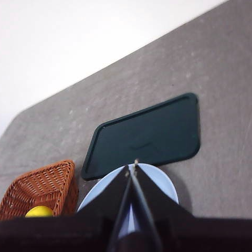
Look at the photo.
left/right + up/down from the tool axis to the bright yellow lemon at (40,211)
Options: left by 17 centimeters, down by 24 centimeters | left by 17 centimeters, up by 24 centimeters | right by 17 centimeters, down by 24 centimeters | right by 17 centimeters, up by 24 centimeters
left by 17 centimeters, down by 24 centimeters
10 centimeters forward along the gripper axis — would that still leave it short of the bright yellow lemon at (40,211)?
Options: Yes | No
Yes
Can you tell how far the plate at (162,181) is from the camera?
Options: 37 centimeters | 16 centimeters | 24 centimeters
37 centimeters
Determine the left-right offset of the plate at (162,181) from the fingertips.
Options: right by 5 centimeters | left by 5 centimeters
right by 5 centimeters
